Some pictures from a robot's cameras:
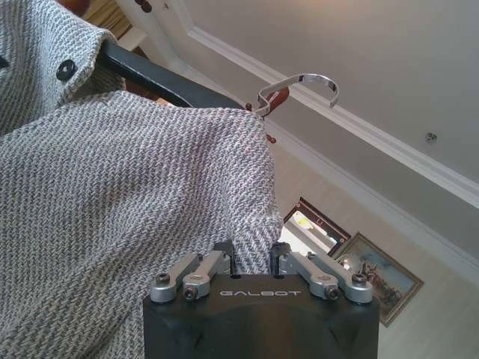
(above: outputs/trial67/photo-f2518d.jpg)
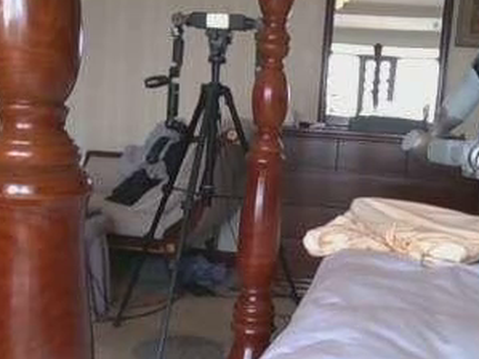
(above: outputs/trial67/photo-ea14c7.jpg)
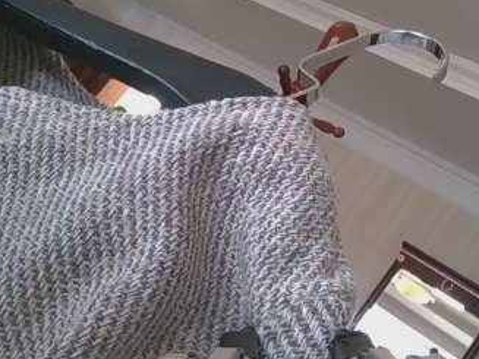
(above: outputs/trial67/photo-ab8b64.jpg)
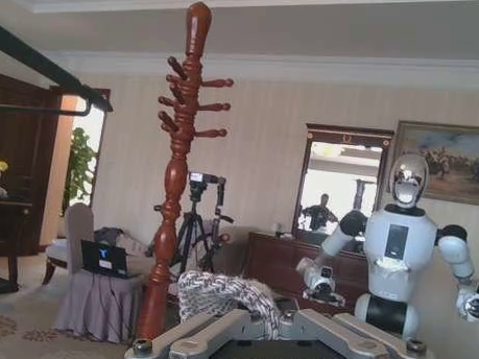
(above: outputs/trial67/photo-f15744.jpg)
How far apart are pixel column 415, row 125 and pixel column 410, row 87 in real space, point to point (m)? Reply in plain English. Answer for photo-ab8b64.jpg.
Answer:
As the crow flies, pixel column 415, row 125 to pixel column 410, row 87 is 0.47 meters.
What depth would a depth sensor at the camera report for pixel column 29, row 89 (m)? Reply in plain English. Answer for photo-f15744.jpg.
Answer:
The camera sees pixel column 29, row 89 at a depth of 4.88 meters.
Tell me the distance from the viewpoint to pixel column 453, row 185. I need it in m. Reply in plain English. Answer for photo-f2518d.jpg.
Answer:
The distance from the camera to pixel column 453, row 185 is 2.40 meters.
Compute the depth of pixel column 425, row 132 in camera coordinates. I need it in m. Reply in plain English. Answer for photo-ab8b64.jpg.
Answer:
In camera coordinates, pixel column 425, row 132 has a depth of 3.60 meters.
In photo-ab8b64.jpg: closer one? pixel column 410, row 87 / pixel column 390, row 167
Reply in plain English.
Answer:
Of pixel column 410, row 87 and pixel column 390, row 167, the lower depth value goes to pixel column 410, row 87.
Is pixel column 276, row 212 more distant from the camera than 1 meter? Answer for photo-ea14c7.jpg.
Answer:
Yes
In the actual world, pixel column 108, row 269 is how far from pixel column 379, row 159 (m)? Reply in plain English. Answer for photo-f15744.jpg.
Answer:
The segment joining pixel column 108, row 269 and pixel column 379, row 159 has a length of 2.34 meters.
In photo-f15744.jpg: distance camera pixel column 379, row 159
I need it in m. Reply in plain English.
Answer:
From where the picture was taken, pixel column 379, row 159 is about 3.45 meters away.
